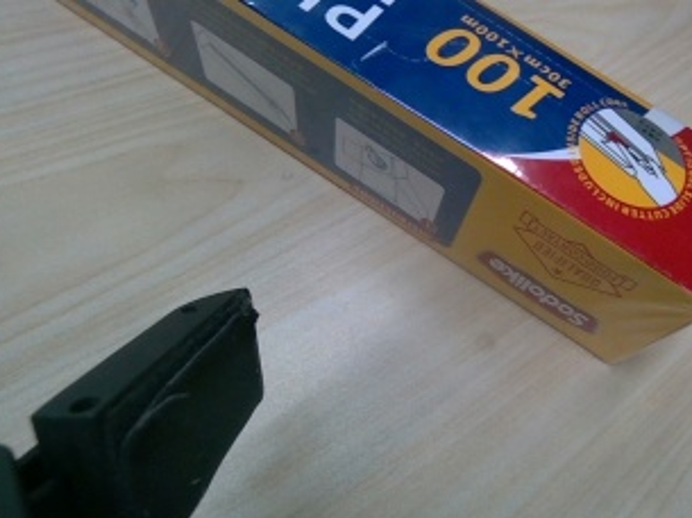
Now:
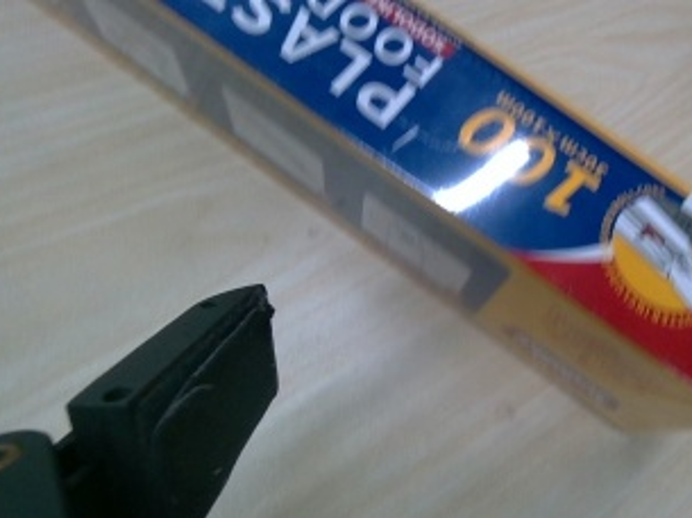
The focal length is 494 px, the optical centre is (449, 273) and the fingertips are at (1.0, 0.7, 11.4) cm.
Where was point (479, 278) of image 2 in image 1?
[453, 195]
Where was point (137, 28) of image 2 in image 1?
out of view
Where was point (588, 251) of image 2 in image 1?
[556, 151]
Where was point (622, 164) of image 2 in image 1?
[585, 79]
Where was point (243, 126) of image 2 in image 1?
[214, 70]
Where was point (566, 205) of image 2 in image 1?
[532, 113]
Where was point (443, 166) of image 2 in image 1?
[412, 75]
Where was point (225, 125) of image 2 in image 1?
[197, 76]
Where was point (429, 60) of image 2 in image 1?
out of view
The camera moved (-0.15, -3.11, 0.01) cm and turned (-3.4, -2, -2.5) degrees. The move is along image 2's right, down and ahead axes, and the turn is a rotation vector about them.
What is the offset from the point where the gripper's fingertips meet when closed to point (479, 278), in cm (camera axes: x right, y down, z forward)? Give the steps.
In image 1: (453, 195)
Lens distortion: small
With the camera's turn undone = (453, 195) rotated by (3.4, 2, 2.5) degrees = (474, 165)
Disparity in y = 165 - 278 = -113 px
Pixels from centre = 165 - 273 = -108 px
Depth = (focal length * move down - pixels from centre * move ahead) / disparity = (494 * (-3.11) - (-108) * 0.01) / (-113) = (-1536.34 - (-1.08)) / (-113) = -1535.26 / (-113) = 13.6 cm
Right of the camera = (x - centre x) * depth / focal length = (479 - 449) * 13.6 / 494 = 0.8 cm
Down from the camera = (y - centre y) * depth / focal length = (278 - 273) * 13.6 / 494 = 0.1 cm
From the fingertips = (right, down, depth) - fingertips = (0.8, 0.1, 13.6) - (1.0, 0.7, 11.4) = (-0.2, -0.6, 2.2) cm
Is that point where the fingertips would close? no
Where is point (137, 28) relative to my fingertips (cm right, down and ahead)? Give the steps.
In image 1: out of view, so can't triangulate
Estimated depth ≈ 14.1 cm
Right of the camera = (x - centre x) * depth / focal length = (137 - 449) * 14.1 / 494 = -8.9 cm
Down from the camera = (y - centre y) * depth / focal length = (28 - 273) * 14.1 / 494 = -7.0 cm
From the fingertips = (right, down, depth) - fingertips = (-8.9, -7.0, 14.1) - (1.0, 0.7, 11.4) = (-9.9, -7.7, 2.7) cm
Is that point where the fingertips would close? no
